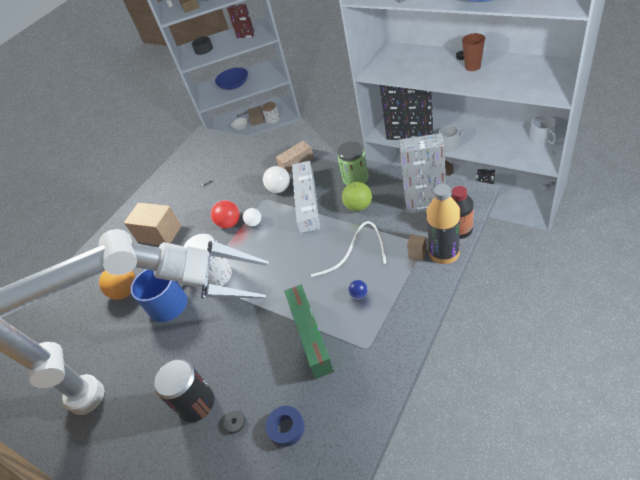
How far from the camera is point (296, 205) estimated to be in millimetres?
1216

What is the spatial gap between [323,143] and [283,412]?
6.902 feet

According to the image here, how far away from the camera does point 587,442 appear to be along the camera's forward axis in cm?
160.1

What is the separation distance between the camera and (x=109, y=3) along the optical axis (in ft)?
15.99

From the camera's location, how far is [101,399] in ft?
3.33

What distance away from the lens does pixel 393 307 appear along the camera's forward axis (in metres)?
1.03

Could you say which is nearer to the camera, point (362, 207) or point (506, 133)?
point (362, 207)

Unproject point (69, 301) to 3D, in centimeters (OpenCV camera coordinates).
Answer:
(-58.8, 14.4, 121.4)

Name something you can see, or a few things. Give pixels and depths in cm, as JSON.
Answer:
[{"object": "ball", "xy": [276, 179], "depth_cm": 126.9}, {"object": "box", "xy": [305, 197], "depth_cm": 122.8}]

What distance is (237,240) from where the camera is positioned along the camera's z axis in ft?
4.05

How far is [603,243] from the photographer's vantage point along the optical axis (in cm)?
206.2

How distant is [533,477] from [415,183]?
1.05m

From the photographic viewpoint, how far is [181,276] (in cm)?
92.8

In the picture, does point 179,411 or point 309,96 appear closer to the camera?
point 179,411

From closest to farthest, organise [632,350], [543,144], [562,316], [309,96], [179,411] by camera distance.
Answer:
[179,411]
[632,350]
[562,316]
[543,144]
[309,96]

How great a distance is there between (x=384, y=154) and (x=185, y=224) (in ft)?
4.69

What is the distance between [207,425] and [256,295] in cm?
25.1

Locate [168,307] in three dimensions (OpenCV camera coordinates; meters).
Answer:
(-0.319, 0.142, 1.091)
